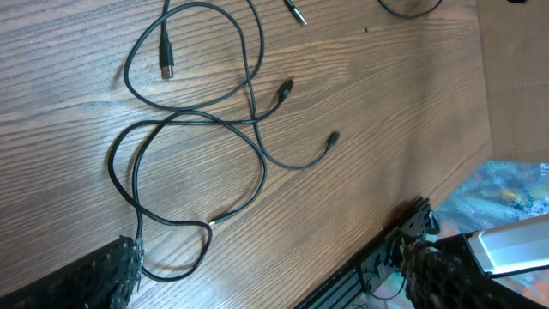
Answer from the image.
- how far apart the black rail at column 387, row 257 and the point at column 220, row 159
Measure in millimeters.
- 355 millimeters
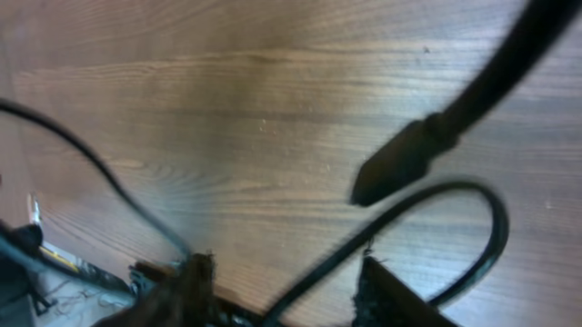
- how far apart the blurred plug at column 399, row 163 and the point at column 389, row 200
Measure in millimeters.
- 40 millimeters
